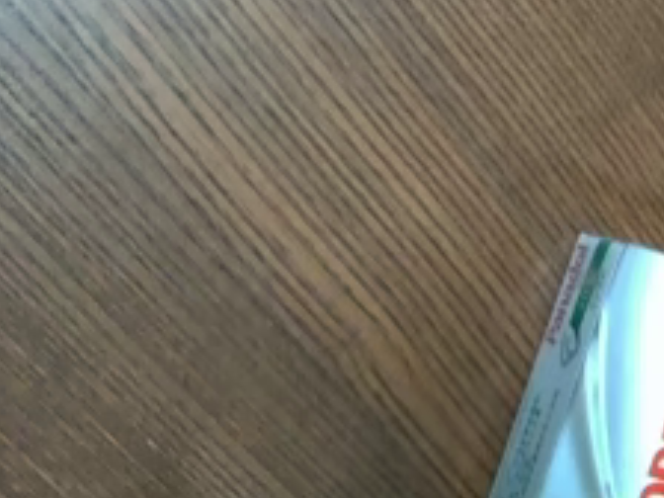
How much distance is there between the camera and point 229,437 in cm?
20.3

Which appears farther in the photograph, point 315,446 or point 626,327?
point 315,446

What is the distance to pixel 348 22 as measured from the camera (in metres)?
0.20

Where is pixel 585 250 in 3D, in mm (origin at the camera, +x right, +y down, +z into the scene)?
(53, 0, 199)

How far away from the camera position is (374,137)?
7.84 inches

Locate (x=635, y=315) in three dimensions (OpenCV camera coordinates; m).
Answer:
(0.059, 0.013, 0.184)

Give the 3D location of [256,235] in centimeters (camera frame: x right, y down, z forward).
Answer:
(-1.5, -0.3, 19.9)

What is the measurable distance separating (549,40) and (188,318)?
9.5 centimetres

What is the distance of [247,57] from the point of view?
0.20 metres

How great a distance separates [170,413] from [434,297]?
0.06m

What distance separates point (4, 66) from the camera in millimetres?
191

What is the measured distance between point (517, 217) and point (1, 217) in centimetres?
10.4

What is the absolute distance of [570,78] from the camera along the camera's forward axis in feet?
0.66

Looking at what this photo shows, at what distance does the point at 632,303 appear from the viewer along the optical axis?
184 mm

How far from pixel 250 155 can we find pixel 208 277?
2.6 cm

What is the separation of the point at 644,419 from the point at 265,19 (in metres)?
0.11

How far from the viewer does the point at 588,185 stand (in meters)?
0.20

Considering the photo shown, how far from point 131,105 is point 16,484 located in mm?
79

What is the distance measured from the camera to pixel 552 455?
18.7 centimetres
